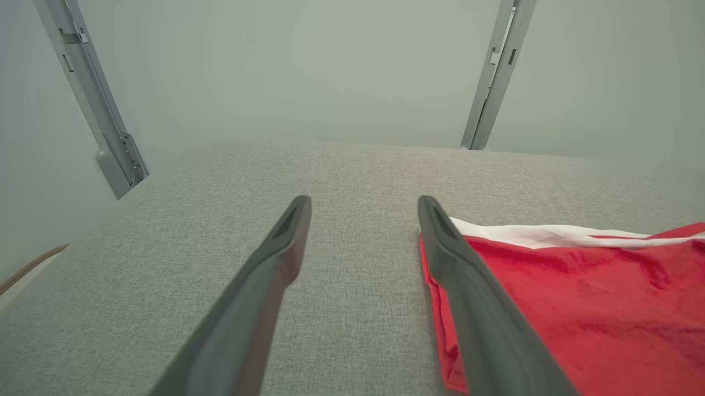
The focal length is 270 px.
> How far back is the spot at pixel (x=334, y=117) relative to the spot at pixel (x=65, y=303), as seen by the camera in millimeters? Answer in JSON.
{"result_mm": 523}
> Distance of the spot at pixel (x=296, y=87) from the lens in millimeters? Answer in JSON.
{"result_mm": 681}
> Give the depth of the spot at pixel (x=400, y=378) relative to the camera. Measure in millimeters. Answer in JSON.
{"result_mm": 171}
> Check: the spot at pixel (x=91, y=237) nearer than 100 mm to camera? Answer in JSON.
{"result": false}
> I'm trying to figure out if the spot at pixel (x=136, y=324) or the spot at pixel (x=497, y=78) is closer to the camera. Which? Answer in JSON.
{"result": "spot at pixel (x=136, y=324)"}
